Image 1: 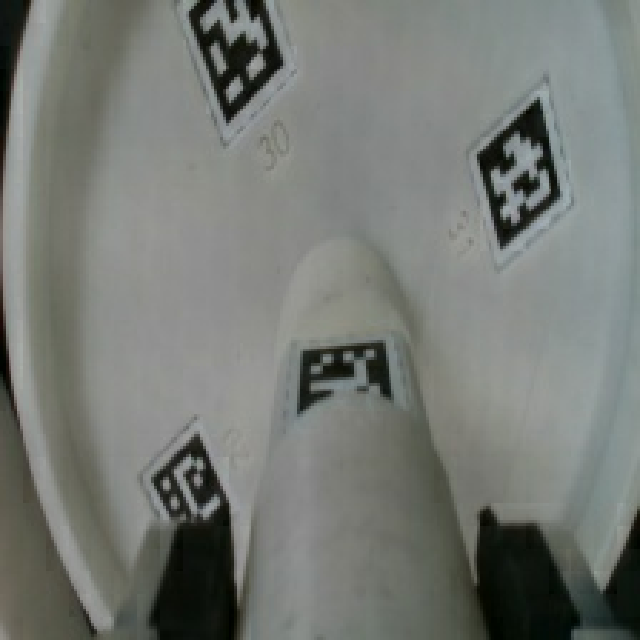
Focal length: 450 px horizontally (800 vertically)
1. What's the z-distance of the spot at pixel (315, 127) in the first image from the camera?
Approx. 135 mm
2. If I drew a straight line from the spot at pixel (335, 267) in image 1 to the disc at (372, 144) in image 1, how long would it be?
Approx. 24 mm
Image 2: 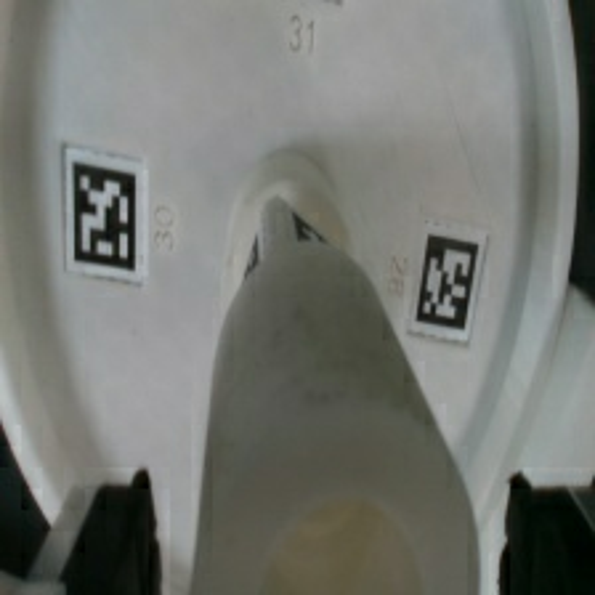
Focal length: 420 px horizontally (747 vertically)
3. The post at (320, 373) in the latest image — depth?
Approx. 58 mm
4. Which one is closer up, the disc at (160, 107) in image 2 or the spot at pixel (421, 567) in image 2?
The spot at pixel (421, 567) in image 2
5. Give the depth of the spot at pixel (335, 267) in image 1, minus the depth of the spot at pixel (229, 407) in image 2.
72 mm
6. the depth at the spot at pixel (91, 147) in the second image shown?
Approx. 139 mm
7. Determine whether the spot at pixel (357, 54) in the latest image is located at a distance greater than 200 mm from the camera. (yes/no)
No
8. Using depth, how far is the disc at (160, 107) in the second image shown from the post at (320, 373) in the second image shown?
Approx. 102 mm
